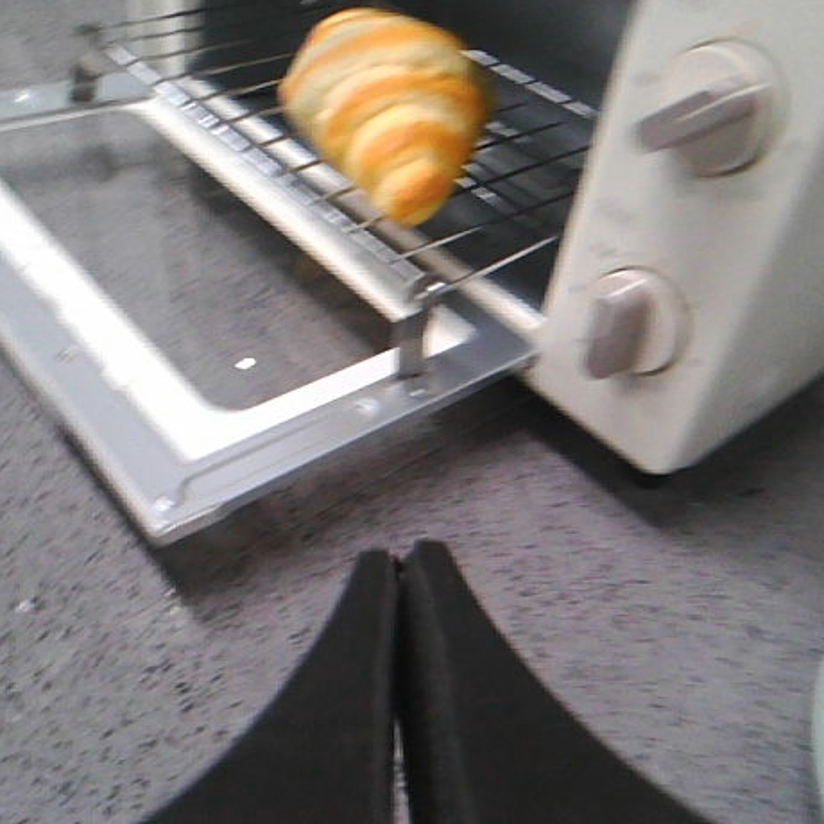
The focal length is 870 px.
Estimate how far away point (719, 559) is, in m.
0.33
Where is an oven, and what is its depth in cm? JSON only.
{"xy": [715, 183], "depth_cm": 25.6}
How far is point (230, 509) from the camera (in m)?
0.26
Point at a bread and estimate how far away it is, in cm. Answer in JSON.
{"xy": [382, 88], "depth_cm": 32.3}
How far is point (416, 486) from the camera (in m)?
0.32
